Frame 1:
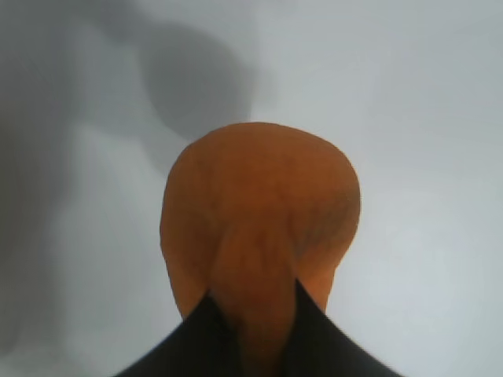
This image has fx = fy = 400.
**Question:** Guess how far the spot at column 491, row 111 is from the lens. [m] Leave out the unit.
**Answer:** 0.271

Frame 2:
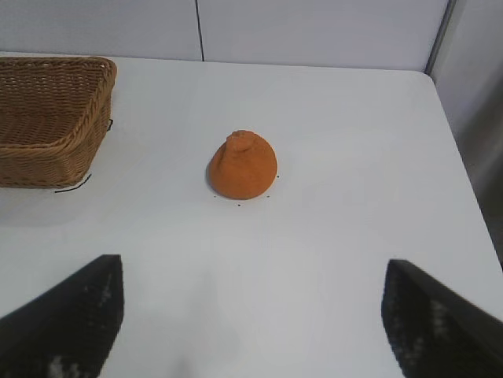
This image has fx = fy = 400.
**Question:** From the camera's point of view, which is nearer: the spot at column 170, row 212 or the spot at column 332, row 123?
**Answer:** spot at column 170, row 212

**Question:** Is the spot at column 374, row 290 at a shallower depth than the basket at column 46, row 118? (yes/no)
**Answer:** Yes.

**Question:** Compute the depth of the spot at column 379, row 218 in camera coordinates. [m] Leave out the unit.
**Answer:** 0.453

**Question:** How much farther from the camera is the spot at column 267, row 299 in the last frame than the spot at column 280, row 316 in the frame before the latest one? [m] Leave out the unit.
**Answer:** 0.299

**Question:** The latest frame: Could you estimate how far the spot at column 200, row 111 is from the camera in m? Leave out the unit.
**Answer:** 0.610

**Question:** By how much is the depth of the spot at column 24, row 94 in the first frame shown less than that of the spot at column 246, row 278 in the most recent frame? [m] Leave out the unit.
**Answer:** 0.103

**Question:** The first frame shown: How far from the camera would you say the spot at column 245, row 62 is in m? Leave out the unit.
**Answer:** 0.281

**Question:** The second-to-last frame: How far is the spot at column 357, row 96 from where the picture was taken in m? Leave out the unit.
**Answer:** 0.277

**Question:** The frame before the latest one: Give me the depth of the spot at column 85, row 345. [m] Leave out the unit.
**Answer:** 0.314

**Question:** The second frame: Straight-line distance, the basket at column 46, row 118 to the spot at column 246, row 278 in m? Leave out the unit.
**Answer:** 0.392

